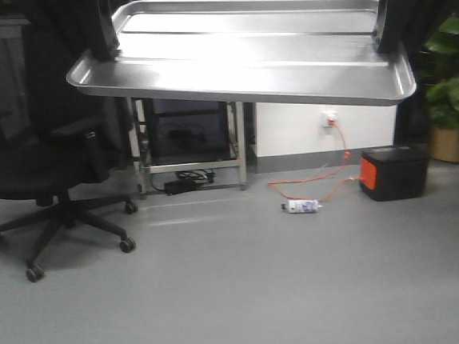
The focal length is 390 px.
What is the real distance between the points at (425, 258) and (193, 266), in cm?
97.4
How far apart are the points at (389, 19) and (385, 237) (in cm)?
164.7
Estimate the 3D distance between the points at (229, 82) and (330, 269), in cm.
140.5
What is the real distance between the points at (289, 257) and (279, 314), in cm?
35.4
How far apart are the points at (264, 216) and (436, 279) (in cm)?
85.5
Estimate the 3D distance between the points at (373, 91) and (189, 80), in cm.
13.0
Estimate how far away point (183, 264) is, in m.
1.654
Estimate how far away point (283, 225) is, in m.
1.931
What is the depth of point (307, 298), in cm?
142.1
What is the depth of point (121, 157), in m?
1.737
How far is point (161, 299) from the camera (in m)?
1.438
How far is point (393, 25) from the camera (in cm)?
27.9
